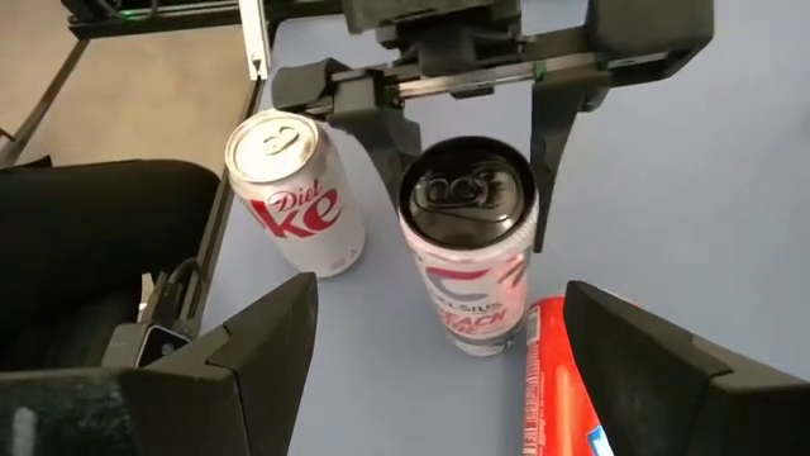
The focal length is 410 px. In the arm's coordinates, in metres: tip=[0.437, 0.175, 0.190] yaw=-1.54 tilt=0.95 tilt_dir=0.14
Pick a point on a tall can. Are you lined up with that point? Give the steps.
Tall can: pixel (467, 241)
Going straight down, the gripper lands at: (468, 420)
Offset right in the picture ≈ 0.007 m
Offset up in the picture ≈ 0.042 m
Picture right, in the arm's axes = (cos(yaw), sin(yaw)) = (cos(-1.54), sin(-1.54)) = (0.031, -1.000)
Picture up, in the arm's axes = (-sin(yaw), cos(yaw)) = (1.000, 0.031)
Move = offset right · picture right + offset up · picture up = 0.007 · (0.031, -1.000) + 0.042 · (1.000, 0.031) = (0.042, -0.006) m
Target = tip + move = (0.437, 0.175) + (0.042, -0.006) = (0.479, 0.169) m
Distance to move = √(0.042² + (-0.006)²) = 0.042 m
Lined up (within 0.02 m)? 0.042 ≥ 0.02, so no
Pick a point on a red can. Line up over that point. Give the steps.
Red can: pixel (565, 379)
Going straight down, the gripper lands at: (468, 420)
Offset right in the picture ≈ 0.054 m
Offset up in the picture ≈ 0.010 m
Picture right, in the arm's axes = (cos(yaw), sin(yaw)) = (cos(-1.54), sin(-1.54)) = (0.031, -1.000)
Picture up, in the arm's axes = (-sin(yaw), cos(yaw)) = (1.000, 0.031)
Move = offset right · picture right + offset up · picture up = 0.054 · (0.031, -1.000) + 0.010 · (1.000, 0.031) = (0.012, -0.054) m
Target = tip + move = (0.437, 0.175) + (0.012, -0.054) = (0.449, 0.121) m
Distance to move = √(0.012² + (-0.054)²) = 0.055 m
Lined up to begin with (within 0.02 m)? 0.055 ≥ 0.02, so no
